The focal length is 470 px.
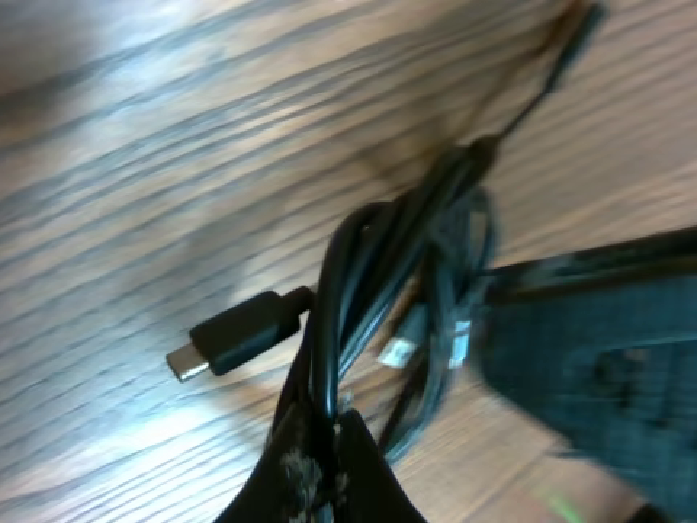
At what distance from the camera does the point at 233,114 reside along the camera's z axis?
0.14 m

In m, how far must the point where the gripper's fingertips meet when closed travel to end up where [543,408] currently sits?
0.04

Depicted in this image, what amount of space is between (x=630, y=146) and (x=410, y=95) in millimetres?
150

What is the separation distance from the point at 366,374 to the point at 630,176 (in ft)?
0.60

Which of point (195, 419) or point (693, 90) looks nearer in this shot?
point (195, 419)

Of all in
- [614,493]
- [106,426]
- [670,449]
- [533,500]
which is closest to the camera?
[670,449]

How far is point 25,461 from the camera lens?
0.14m

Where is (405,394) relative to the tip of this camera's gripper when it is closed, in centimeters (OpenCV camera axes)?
(3.0, 2.7, 12.3)

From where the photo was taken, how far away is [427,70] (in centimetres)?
16.6

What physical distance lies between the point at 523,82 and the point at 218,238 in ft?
0.45

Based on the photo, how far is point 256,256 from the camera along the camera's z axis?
155 mm

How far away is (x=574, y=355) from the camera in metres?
0.07

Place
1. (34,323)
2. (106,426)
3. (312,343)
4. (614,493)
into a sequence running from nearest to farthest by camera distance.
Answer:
(312,343) → (34,323) → (106,426) → (614,493)

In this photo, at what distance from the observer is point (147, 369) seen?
0.15 m

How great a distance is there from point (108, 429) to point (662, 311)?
0.15 meters

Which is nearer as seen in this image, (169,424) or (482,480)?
(169,424)

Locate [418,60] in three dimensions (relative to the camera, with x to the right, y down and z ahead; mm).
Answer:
(24, -69, 162)

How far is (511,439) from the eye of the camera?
0.955ft

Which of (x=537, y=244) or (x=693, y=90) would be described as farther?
(x=693, y=90)

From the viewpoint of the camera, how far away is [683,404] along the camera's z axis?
0.07 meters

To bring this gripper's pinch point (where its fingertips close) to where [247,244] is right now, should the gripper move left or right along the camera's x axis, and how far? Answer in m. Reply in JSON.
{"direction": "left", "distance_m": 0.028}

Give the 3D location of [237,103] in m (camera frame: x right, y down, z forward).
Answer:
(-0.032, -0.045, 0.135)

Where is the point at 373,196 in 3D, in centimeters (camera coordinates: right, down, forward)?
(0.9, -2.3, 17.2)

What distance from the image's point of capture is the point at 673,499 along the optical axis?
0.07 metres

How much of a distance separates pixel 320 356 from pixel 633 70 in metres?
0.22

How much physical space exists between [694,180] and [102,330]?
340 mm

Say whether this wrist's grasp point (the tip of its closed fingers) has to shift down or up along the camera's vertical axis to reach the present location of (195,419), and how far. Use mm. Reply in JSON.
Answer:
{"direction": "down", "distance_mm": 22}
